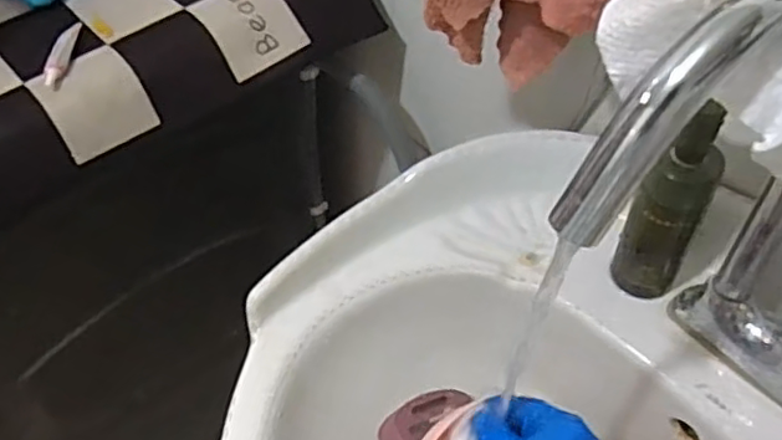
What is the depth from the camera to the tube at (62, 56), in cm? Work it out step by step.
Opposite edges: (78, 22), (50, 88)
Real size across the view ≈ 6.1 cm
Size in pixels = √((78 − 50)² + (88 − 22)²) = 72 px
Focal length ≈ 740 px
Distance from the camera = focal length × real size ÷ size in pixels = 740 × 6.1 ÷ 72 = 62.7 cm
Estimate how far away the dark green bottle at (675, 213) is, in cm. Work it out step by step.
Opposite edges: (718, 104), (628, 295)
Real size across the view ≈ 14.6 cm
Size in pixels = √((718 − 628)² + (295 − 104)²) = 211 px
Distance from the camera = focal length × real size ÷ size in pixels = 740 × 14.6 ÷ 211 = 51.2 cm
